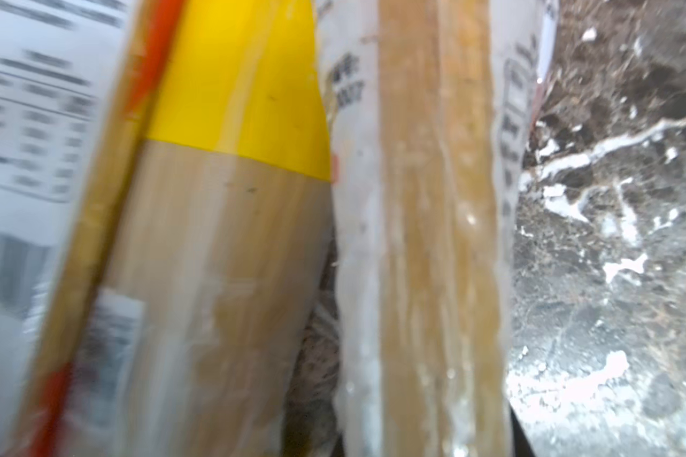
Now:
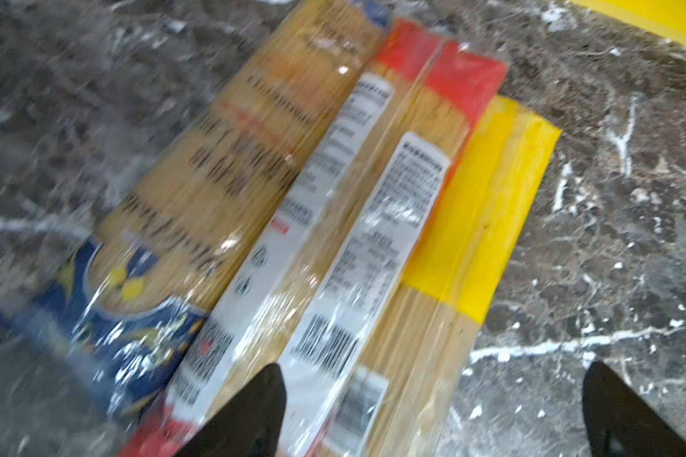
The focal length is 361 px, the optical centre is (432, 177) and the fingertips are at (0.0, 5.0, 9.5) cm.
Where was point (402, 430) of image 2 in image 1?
[174, 375]
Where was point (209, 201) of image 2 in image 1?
out of view
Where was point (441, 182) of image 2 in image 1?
out of view
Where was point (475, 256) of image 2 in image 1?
[263, 61]
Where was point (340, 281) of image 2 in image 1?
out of view
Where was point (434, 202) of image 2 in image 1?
out of view
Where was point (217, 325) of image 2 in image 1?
out of view
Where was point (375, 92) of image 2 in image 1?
out of view
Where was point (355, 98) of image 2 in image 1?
out of view
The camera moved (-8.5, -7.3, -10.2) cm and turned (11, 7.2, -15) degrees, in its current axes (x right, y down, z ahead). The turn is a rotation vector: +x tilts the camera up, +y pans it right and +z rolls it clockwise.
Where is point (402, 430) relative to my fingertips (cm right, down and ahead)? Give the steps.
Match in image 1: (174, 375)
Lens distortion: small
Without the rotation = (174, 375) rotated by (-11, -7.2, 15) degrees = (-9, 405)
Parallax in x = -9 - 402 = -411 px
Pixels from centre = -9 - 432 = -441 px
Depth = (focal length * move right - pixels from centre * move ahead) / parallax = (361 * (-8.5) - (-441) * (-10.2)) / (-411) = (-3068.5 - 4498.2) / (-411) = -7566.7 / (-411) = 18.4 cm
Right of the camera: about -1.5 cm
Down from the camera: about 12.1 cm
From the fingertips = (right, down, depth) - fingertips = (-1.5, 12.1, 18.4) - (0.0, 5.0, 9.5) = (-1.5, 7.1, 8.9) cm
Between the fingers? no
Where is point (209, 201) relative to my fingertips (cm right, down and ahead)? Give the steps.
Match in image 1: out of view, so can't triangulate
Estimated depth: about 19.4 cm
Right of the camera = (x - centre x) * depth / focal length = (209 - 432) * 19.4 / 361 = -12.0 cm
Down from the camera = (y - centre y) * depth / focal length = (201 - 177) * 19.4 / 361 = 1.3 cm
From the fingertips = (right, down, depth) - fingertips = (-12.0, 1.3, 19.4) - (0.0, 5.0, 9.5) = (-12.0, -3.7, 9.9) cm
Between the fingers? no
